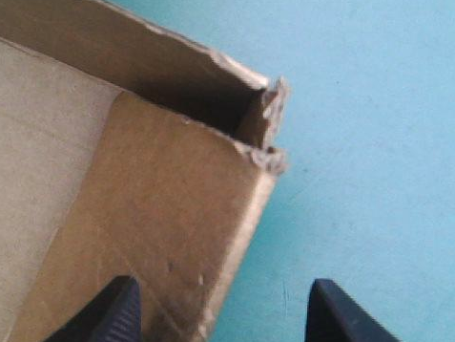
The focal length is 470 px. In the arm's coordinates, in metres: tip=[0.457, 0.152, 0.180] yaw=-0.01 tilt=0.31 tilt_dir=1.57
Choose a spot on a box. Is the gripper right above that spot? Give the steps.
Box: pixel (93, 147)
Where the gripper would land: (223, 311)
Gap right in the picture ≈ -0.057 m
Gap up in the picture ≈ 0.043 m
Picture right, in the arm's axes = (cos(yaw), sin(yaw)) = (cos(-0.01), sin(-0.01)) = (1.000, -0.010)
Picture up, in the arm's axes = (-sin(yaw), cos(yaw)) = (0.010, 1.000)
Move = gap right * picture right + gap up * picture up = -0.057 * (1.000, -0.010) + 0.043 * (0.010, 1.000) = (-0.057, 0.044) m
New position = tip + move = (0.457, 0.152) + (-0.057, 0.044) = (0.400, 0.196) m
Length of the move = sqrt((-0.057)^2 + 0.044^2) = 0.072 m
Lined up (within 0.02 m)? 0.072 >= 0.02, so no
